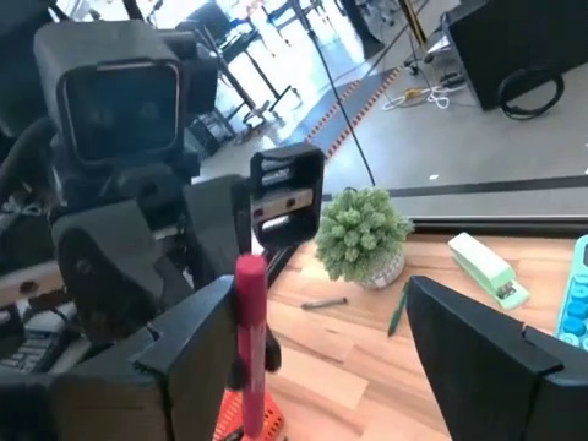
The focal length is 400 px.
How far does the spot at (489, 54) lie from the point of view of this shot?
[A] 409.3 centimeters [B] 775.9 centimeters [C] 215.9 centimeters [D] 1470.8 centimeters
[C] 215.9 centimeters

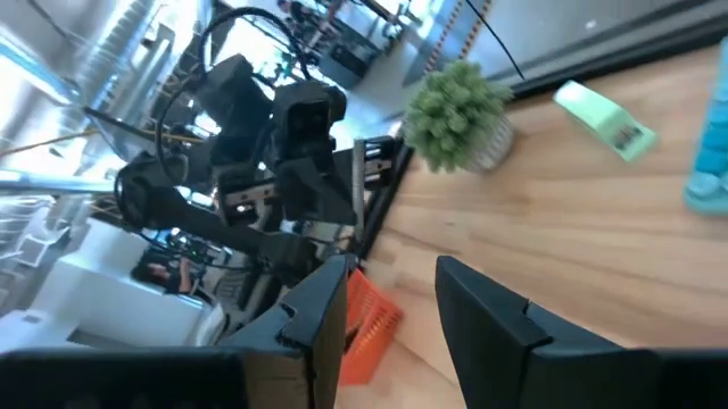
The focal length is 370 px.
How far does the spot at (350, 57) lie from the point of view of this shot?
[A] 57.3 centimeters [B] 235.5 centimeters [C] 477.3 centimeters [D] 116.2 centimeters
[C] 477.3 centimeters

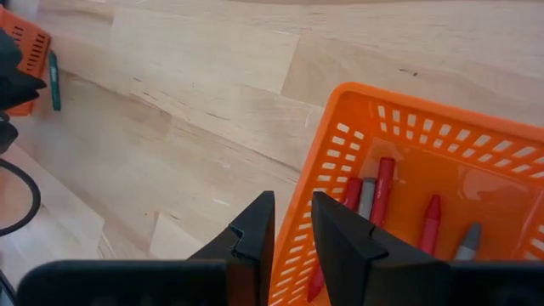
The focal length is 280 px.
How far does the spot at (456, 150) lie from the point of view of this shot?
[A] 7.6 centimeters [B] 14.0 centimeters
[B] 14.0 centimeters

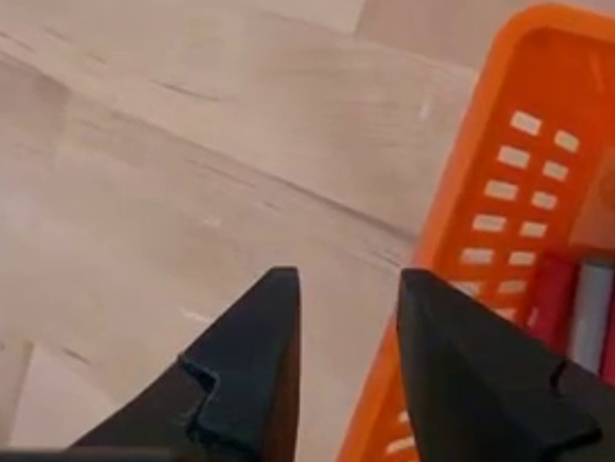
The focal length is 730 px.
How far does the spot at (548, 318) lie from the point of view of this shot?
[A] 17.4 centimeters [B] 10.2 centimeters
[A] 17.4 centimeters

